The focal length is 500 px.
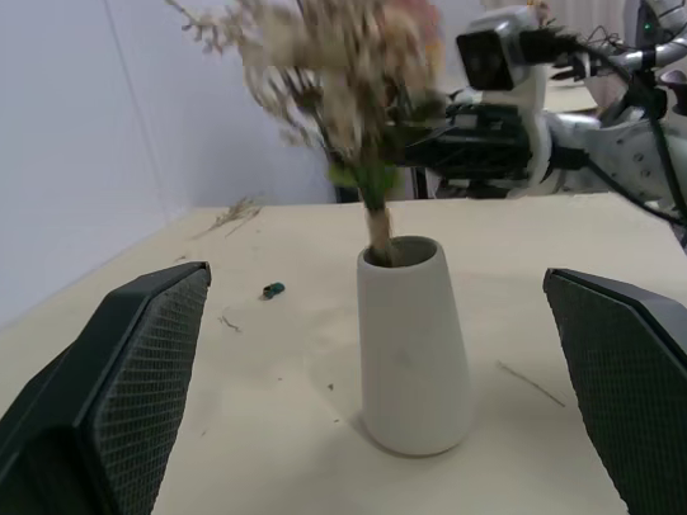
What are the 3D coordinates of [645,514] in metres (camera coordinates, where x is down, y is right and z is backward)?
(0.037, 0.043, -0.071)

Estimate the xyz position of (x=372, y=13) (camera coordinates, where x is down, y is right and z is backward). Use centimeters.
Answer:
(-11.9, 1.4, -24.0)

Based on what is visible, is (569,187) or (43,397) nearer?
(43,397)

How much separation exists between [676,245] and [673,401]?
1.823 feet

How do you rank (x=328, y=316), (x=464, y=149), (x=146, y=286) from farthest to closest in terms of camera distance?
(x=328, y=316) → (x=464, y=149) → (x=146, y=286)

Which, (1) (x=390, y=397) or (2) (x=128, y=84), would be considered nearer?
(1) (x=390, y=397)

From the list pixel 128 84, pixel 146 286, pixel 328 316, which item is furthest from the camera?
pixel 128 84

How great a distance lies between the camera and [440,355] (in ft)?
0.988

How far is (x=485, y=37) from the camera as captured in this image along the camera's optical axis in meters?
0.305

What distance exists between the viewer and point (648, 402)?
2.77 inches

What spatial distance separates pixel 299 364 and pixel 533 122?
26.9 centimetres

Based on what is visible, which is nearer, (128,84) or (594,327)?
(594,327)

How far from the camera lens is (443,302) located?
0.975 ft

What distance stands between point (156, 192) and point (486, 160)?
2.164 ft

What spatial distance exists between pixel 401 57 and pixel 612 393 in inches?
8.49

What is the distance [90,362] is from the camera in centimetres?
6.5

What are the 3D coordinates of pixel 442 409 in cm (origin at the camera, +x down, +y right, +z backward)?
(9.4, 6.1, -31.0)

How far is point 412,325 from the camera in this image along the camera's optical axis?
29.0cm

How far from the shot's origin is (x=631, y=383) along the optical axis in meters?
0.074

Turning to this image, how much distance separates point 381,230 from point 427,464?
0.502 feet

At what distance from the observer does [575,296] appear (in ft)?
0.304

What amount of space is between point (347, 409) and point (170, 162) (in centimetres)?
63.2

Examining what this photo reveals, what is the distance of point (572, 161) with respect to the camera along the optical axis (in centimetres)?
34.8
